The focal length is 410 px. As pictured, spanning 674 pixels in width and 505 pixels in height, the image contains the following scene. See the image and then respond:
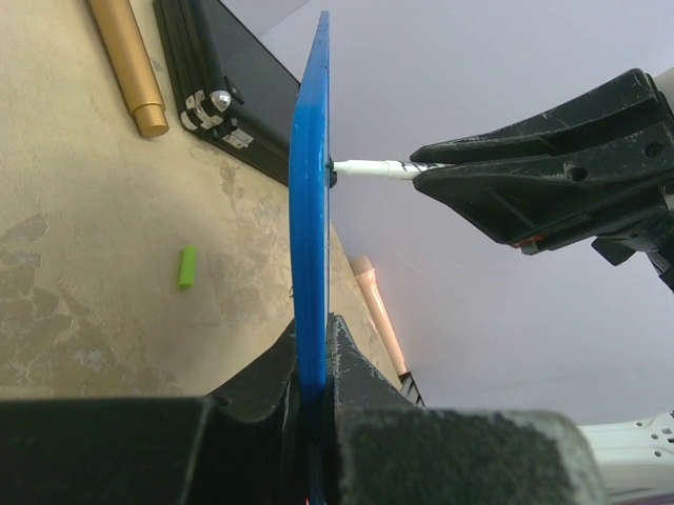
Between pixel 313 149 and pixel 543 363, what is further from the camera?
pixel 543 363

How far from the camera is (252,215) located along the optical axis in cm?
50.9

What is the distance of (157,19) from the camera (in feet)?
1.593

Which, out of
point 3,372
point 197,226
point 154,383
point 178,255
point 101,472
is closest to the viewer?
point 101,472

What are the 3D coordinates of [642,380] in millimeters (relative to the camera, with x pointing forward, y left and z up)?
(657, -484, -202)

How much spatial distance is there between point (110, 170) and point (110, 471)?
349mm

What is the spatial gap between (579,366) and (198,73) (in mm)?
719

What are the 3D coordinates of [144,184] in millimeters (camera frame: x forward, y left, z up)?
(359, 175, 63)

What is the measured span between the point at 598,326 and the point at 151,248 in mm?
681

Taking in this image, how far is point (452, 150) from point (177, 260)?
0.829ft

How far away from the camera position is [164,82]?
450mm

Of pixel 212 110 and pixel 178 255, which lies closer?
pixel 178 255

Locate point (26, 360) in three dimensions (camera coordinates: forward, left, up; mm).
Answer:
(222, 173, -57)

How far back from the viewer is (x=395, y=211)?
0.765 meters

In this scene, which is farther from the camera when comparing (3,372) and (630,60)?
(630,60)

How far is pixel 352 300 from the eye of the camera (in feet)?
2.291

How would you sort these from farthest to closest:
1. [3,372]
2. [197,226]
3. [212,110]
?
1. [212,110]
2. [197,226]
3. [3,372]

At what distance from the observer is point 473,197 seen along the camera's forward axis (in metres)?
0.227

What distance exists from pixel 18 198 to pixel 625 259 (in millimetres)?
415

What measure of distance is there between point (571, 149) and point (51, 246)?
32.0 cm

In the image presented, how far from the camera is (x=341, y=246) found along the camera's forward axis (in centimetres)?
78.3

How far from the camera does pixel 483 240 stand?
2.360ft

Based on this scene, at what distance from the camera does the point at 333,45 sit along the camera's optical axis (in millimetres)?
779
